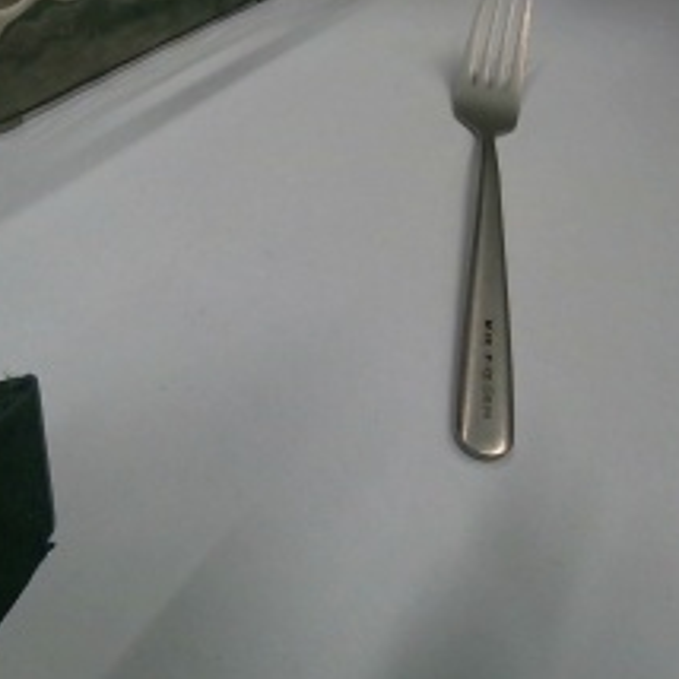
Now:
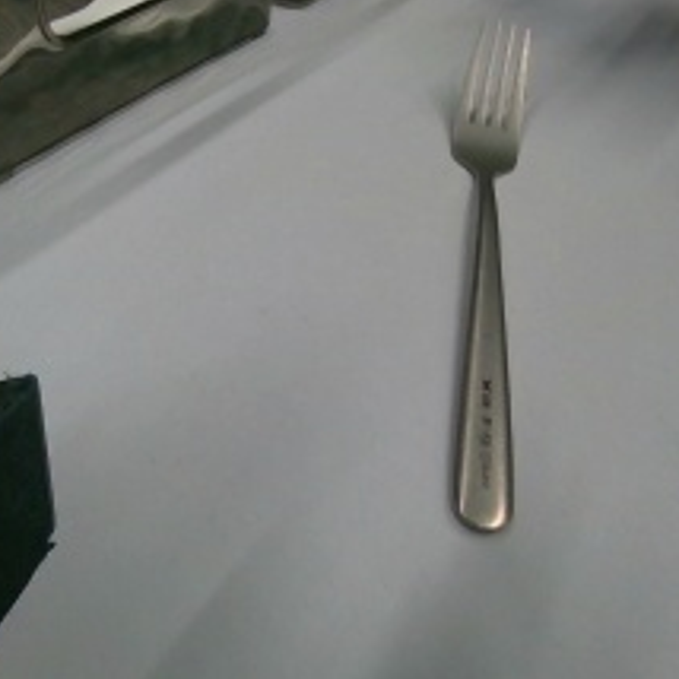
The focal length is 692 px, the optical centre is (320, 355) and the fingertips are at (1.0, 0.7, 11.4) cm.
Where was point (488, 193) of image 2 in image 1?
[490, 152]
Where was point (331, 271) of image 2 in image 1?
[335, 221]
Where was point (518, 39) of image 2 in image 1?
[521, 2]
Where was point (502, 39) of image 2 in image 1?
[505, 2]
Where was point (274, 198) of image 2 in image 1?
[279, 151]
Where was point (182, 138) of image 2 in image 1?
[188, 93]
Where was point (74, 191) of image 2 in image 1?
[82, 140]
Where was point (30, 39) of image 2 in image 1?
out of view
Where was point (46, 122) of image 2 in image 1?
[54, 72]
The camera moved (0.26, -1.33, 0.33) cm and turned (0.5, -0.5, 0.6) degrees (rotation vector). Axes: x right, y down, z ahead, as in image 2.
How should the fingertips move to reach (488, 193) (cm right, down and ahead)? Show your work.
Match in image 1: (490, 152)
Lens distortion: small
Corrected for the turn = (490, 152) rotated by (-0.5, 0.5, -0.6) degrees = (494, 156)
Parallax in y = 156 - 193 = -37 px
Pixels from centre = 156 - 355 = -199 px
Depth = (focal length * move down - pixels from centre * move ahead) / parallax = (692 * (-1.33) - (-199) * 0.33) / (-37) = (-920.36 - (-65.67)) / (-37) = -854.69 / (-37) = 23.1 cm
Right of the camera = (x - centre x) * depth / focal length = (488 - 320) * 23.1 / 692 = 5.6 cm
Down from the camera = (y - centre y) * depth / focal length = (193 - 355) * 23.1 / 692 = -5.4 cm
Offset = (right, down, depth) - fingertips = (5.6, -5.4, 23.1) - (1.0, 0.7, 11.4) = (4.6, -6.1, 11.7) cm
Would closing now pinch that exact spot? no
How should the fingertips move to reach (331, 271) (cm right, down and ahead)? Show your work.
Match in image 1: (335, 221)
Lens distortion: small
Corrected for the turn = (335, 221) rotated by (-0.5, 0.5, -0.6) degrees = (340, 227)
Parallax in y = 227 - 271 = -44 px
Pixels from centre = 227 - 355 = -128 px
Depth = (focal length * move down - pixels from centre * move ahead) / parallax = (692 * (-1.33) - (-128) * 0.33) / (-44) = (-920.36 - (-42.24)) / (-44) = -878.12 / (-44) = 20.0 cm
Right of the camera = (x - centre x) * depth / focal length = (331 - 320) * 20.0 / 692 = 0.3 cm
Down from the camera = (y - centre y) * depth / focal length = (271 - 355) * 20.0 / 692 = -2.4 cm
Offset = (right, down, depth) - fingertips = (0.3, -2.4, 20.0) - (1.0, 0.7, 11.4) = (-0.7, -3.1, 8.6) cm
Would closing now pinch that exact spot? no
